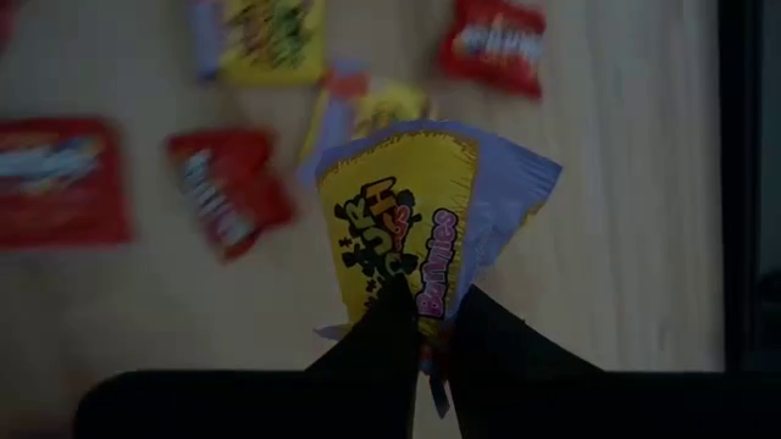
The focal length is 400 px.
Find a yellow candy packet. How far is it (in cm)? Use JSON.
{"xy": [259, 35], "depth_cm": 21.3}
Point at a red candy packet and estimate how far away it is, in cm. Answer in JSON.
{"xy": [492, 48], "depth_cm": 25.5}
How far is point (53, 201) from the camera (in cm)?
20.6
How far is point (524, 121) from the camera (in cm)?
29.0
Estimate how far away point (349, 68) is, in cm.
24.4
